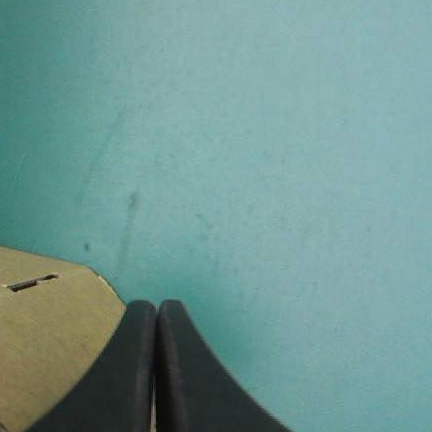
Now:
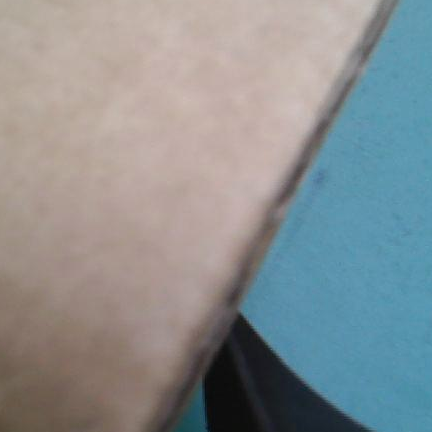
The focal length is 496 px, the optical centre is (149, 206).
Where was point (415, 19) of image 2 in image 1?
[180, 21]
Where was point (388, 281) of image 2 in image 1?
[201, 272]
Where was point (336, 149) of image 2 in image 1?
[140, 170]
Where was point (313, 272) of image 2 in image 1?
[144, 284]
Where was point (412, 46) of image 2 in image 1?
[182, 51]
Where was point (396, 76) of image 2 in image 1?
[174, 85]
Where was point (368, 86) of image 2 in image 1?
[153, 102]
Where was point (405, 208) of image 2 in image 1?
[203, 206]
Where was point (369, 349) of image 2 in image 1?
hidden
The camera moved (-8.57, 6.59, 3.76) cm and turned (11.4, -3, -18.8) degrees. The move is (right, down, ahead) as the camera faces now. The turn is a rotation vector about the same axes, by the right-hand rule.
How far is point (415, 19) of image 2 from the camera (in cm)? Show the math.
In image 1: (180, 21)
Lens distortion: small
Without the rotation = (180, 21) rotated by (-11.4, 3, 18.8) degrees = (244, 147)
Parallax in x = 244 - 415 = -171 px
Pixels from centre = 244 - 149 = 95 px
Depth = (focal length * move right - pixels from centre * move ahead) / parallax = (496 * (-8.57) - 95 * 3.76) / (-171) = (-4250.72 - 357.2) / (-171) = -4607.92 / (-171) = 26.9 cm
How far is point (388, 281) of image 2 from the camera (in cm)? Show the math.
In image 1: (201, 272)
Lens distortion: small
Without the rotation = (201, 272) rotated by (-11.4, 3, 18.8) degrees = (188, 394)
Parallax in x = 188 - 388 = -200 px
Pixels from centre = 188 - 149 = 39 px
Depth = (focal length * move right - pixels from centre * move ahead) / parallax = (496 * (-8.57) - 39 * 3.76) / (-200) = (-4250.72 - 146.64) / (-200) = -4397.36 / (-200) = 22.0 cm
